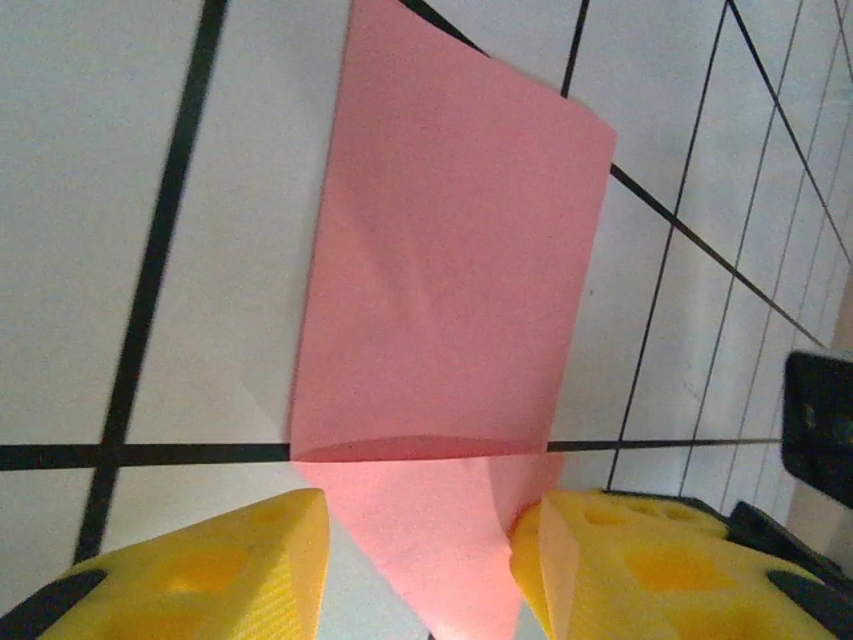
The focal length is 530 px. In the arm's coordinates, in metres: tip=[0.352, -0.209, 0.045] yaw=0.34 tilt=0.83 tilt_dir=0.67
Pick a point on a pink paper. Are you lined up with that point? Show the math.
Pink paper: pixel (467, 174)
Going straight down, the gripper lands at: (320, 453)
Offset right in the image ≈ 0.046 m
Offset up in the image ≈ 0.061 m
Image right, in the arm's axes = (cos(yaw), sin(yaw)) = (cos(0.34), sin(0.34)) = (0.943, 0.333)
Image up, in the arm's axes = (-sin(yaw), cos(yaw)) = (-0.333, 0.943)
Move = offset right * image right + offset up * image up = 0.046 * (0.943, 0.333) + 0.061 * (-0.333, 0.943) = (0.023, 0.073) m
Target = tip + move = (0.352, -0.209) + (0.023, 0.073) = (0.375, -0.136) m
Distance to move = sqrt(0.023^2 + 0.073^2) = 0.077 m
Lined up (within 0.02 m)? 0.077 >= 0.02, so no
